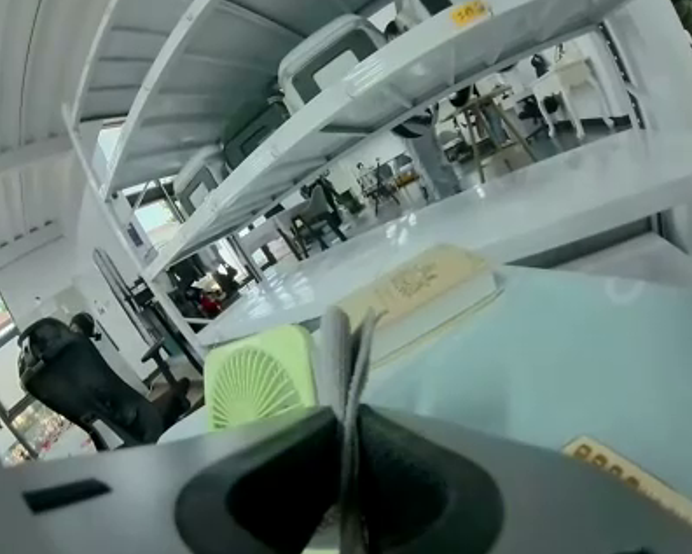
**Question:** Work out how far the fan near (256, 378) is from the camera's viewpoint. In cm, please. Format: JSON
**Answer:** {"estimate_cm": 17.7}

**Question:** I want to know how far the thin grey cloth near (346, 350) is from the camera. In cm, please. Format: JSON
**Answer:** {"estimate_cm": 10.5}

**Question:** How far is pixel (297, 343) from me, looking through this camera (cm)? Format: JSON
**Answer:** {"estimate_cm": 16.4}

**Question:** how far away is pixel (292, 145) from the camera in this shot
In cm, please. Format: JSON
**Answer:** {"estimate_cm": 50.8}

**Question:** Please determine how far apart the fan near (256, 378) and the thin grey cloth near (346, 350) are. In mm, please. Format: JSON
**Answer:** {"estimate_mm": 106}

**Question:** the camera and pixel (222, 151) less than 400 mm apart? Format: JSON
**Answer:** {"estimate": false}

